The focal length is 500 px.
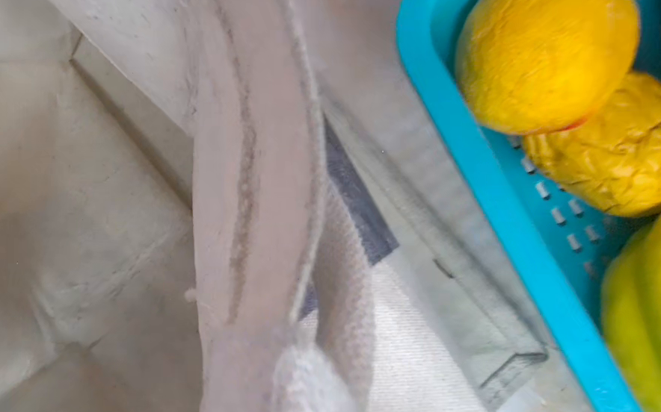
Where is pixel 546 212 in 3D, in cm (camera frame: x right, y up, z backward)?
(11.1, -0.5, -31.2)

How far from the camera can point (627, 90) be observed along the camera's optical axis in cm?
27.2

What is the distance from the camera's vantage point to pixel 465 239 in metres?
0.314

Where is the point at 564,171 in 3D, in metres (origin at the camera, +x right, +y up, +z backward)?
(0.108, 0.014, -0.281)

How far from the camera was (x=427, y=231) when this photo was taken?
316 millimetres

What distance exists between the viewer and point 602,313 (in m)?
0.292

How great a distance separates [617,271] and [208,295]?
0.824 feet

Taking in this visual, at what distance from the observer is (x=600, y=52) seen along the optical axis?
0.221 metres

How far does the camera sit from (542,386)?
11.98 inches

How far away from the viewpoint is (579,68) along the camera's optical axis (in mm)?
219

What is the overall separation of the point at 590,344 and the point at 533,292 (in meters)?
0.025

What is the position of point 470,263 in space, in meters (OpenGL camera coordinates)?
(0.075, -0.032, -0.313)

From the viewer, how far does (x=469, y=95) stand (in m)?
0.243

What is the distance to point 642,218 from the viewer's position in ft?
1.017
